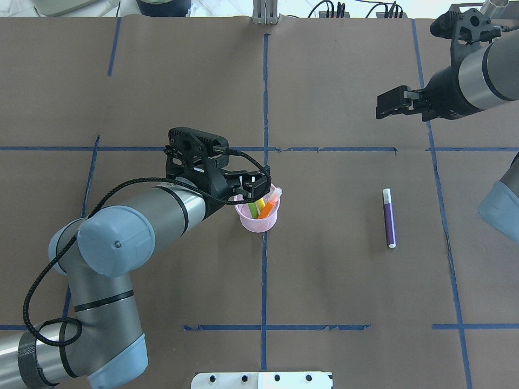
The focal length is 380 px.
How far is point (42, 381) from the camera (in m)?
0.46
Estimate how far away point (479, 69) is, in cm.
44.7
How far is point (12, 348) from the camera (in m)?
0.46
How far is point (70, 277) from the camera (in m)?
0.49
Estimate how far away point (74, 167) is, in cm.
87.8
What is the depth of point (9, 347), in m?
0.46
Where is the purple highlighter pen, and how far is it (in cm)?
(390, 222), 82.7 cm
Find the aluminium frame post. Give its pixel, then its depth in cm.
(265, 12), 99.3 cm
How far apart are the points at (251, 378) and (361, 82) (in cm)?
73.8
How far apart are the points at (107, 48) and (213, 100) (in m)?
0.33
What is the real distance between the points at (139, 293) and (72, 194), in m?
0.28
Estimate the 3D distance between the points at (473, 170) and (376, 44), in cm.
41.8
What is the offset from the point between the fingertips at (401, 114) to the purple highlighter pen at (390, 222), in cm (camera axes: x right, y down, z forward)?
3.2, 20.2, 16.5
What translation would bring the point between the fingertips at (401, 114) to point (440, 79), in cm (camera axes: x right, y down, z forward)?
0.3, -1.7, -14.9
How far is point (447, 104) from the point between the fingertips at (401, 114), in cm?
15.2
